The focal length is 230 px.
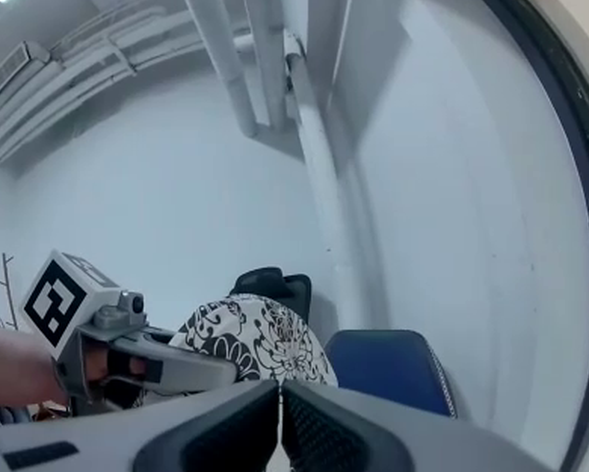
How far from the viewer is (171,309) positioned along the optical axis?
4.539 feet

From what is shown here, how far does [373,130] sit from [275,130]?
859mm

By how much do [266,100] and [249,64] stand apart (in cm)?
65.7

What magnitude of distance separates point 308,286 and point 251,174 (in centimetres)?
82.2

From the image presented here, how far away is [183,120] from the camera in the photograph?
5.077 ft

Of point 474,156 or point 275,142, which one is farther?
point 275,142

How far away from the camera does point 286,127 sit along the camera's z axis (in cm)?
153.0

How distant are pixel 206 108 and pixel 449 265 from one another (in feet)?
5.86

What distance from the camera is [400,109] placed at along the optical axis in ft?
2.08

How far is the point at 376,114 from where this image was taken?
2.603ft

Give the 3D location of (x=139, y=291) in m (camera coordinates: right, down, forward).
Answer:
(-1.115, 0.370, 1.397)

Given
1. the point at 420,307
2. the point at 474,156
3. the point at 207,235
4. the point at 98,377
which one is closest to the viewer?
the point at 98,377

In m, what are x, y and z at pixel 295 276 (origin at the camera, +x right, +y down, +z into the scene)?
(0.006, 0.220, 1.243)

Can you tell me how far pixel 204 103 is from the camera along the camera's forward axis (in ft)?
5.12

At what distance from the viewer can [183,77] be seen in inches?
62.81

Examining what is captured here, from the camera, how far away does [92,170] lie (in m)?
1.51

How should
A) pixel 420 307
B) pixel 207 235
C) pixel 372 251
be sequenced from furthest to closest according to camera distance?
pixel 207 235, pixel 372 251, pixel 420 307

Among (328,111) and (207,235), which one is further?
(207,235)

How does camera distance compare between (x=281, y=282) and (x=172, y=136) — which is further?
(x=172, y=136)

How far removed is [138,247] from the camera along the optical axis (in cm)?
143.6

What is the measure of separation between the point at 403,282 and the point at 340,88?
96.1 centimetres

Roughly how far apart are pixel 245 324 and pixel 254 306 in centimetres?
2.2

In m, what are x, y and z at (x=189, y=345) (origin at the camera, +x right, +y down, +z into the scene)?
(-0.087, 0.090, 0.163)
